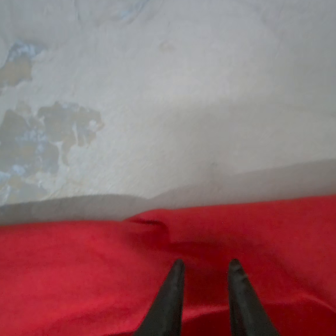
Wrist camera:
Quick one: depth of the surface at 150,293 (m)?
0.101m
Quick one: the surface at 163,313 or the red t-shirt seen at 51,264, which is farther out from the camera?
The red t-shirt seen at 51,264
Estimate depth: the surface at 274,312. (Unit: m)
0.089m
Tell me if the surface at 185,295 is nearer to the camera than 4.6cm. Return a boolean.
False
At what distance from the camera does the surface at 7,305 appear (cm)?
11.1cm
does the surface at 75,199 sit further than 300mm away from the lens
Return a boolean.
False
